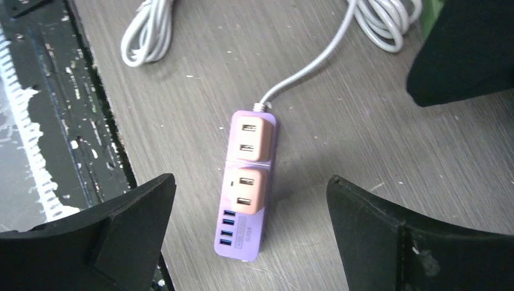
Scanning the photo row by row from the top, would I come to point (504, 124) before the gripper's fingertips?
yes
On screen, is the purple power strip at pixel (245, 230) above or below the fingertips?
below
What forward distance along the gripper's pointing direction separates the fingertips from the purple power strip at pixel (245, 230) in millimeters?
30
